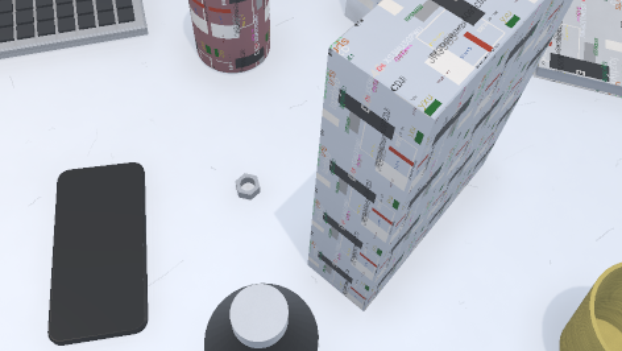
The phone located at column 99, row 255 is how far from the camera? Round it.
51 centimetres.

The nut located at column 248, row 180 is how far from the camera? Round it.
55 centimetres.

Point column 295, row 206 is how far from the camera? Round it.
55 centimetres.

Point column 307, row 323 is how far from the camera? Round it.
37 centimetres.

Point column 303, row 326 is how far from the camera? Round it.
36 centimetres.

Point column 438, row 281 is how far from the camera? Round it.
52 centimetres.

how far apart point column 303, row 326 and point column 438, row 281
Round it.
19 centimetres.

